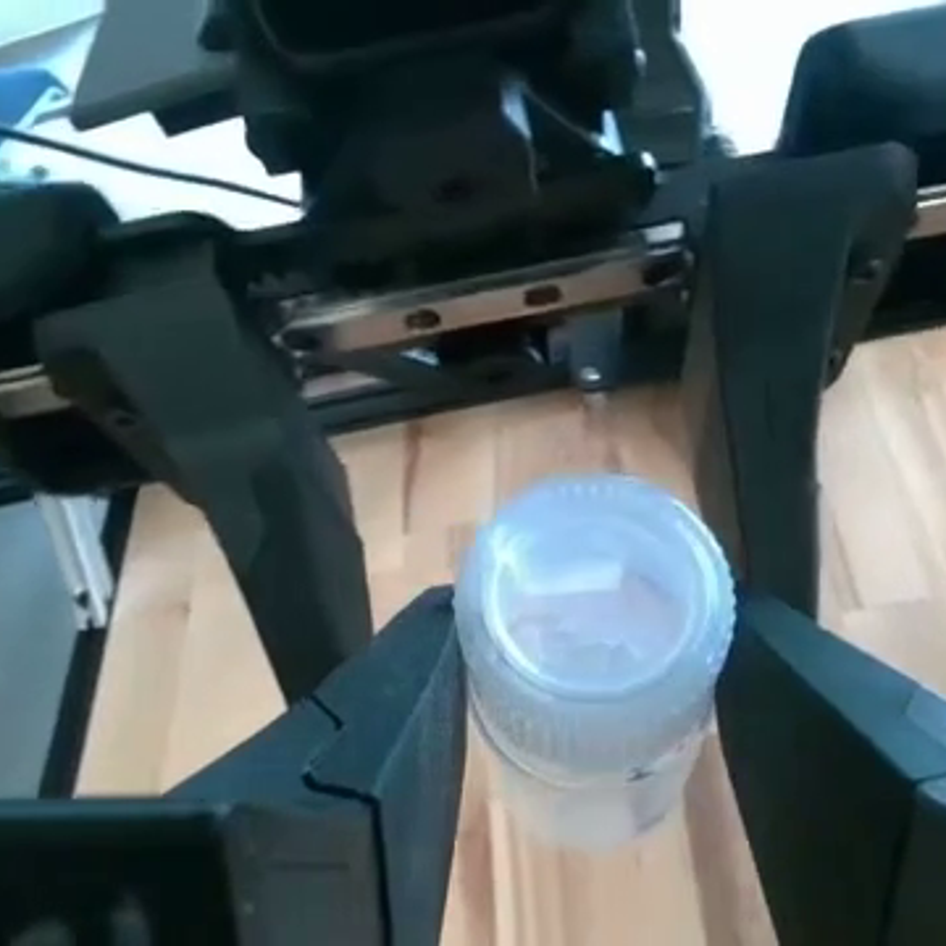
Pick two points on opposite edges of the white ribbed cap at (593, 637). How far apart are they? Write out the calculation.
True span ≈ 3.4 cm
Edges: (593, 476), (593, 776)
Span in pixels = 776 - 476 = 300 px
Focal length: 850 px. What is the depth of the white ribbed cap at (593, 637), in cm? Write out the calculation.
Distance = focal length * true span / span in pixels = 850 * 3.4 / 300 = 9.6 cm
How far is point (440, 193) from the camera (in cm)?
13.2
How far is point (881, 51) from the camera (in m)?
0.122
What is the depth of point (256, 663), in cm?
46.6
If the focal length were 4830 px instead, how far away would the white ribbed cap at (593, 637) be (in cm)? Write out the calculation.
Distance = focal length * true span / span in pixels = 4830 * 3.4 / 300 = 54.7 cm
